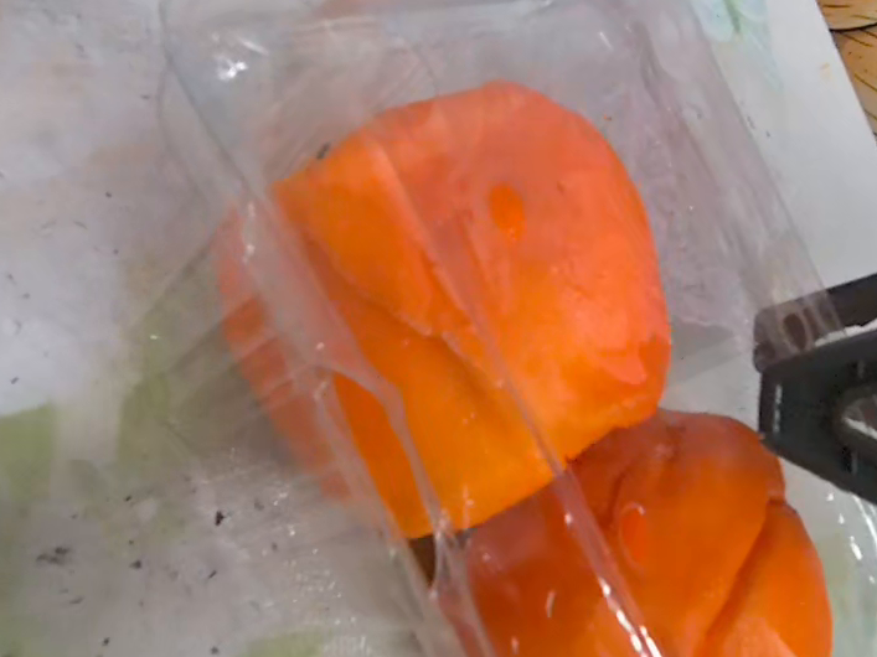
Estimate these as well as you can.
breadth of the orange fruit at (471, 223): 5 cm.
